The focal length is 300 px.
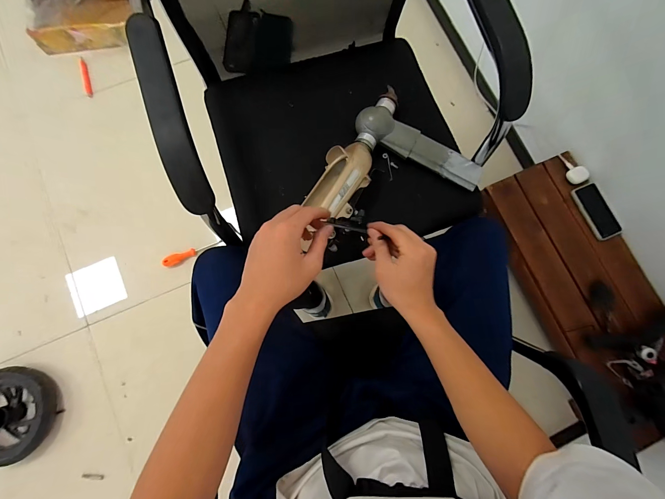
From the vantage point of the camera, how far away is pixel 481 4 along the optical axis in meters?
0.44

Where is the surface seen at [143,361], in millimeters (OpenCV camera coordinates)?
(-637, 377, 1010)

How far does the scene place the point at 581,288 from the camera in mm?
852

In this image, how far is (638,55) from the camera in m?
0.65

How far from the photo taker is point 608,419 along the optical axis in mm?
373

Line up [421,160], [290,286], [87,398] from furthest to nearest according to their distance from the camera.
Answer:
[87,398]
[421,160]
[290,286]

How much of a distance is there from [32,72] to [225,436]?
5.070ft

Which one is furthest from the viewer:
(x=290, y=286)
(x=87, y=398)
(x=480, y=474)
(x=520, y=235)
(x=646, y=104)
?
(x=87, y=398)

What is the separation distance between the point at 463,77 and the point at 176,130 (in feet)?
3.77

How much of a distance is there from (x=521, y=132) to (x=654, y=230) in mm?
506

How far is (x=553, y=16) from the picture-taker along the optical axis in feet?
2.75

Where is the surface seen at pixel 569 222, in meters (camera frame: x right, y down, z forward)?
(0.692, -0.080, 0.877)

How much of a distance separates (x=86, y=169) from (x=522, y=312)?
5.351 ft

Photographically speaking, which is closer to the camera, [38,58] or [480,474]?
[480,474]

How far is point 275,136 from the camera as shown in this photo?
0.60 m

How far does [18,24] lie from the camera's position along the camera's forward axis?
1.14 metres

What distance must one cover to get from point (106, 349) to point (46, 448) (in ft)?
1.04

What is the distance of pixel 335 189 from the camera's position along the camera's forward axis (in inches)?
19.59

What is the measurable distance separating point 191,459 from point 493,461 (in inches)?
12.02

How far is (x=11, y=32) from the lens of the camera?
113.9cm

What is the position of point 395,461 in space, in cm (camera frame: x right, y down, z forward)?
(7.6, 25.9, 36.6)

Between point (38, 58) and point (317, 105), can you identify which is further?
point (38, 58)

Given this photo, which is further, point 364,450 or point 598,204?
point 598,204
